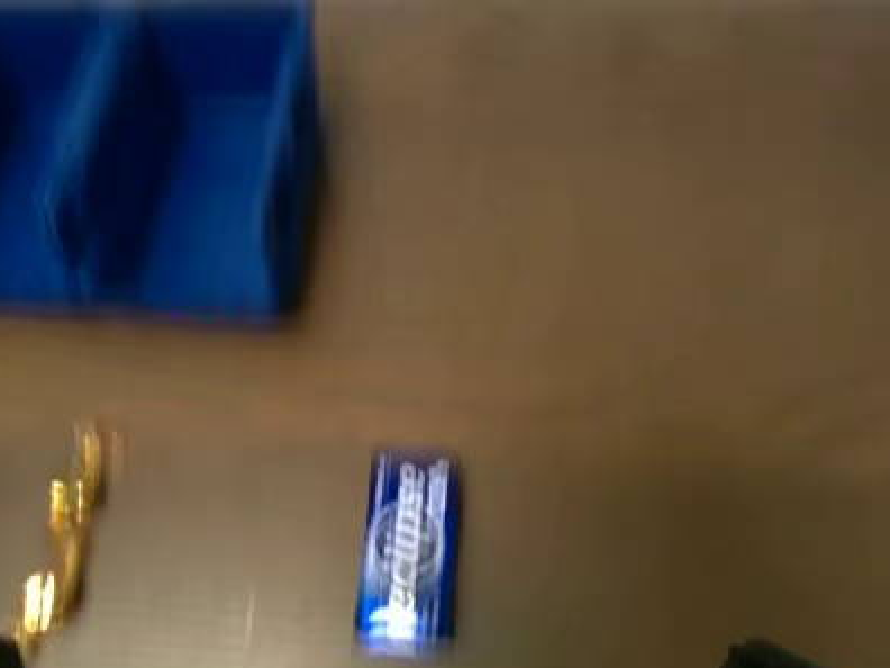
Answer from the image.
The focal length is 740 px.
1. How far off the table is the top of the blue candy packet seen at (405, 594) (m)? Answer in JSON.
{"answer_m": 0.026}
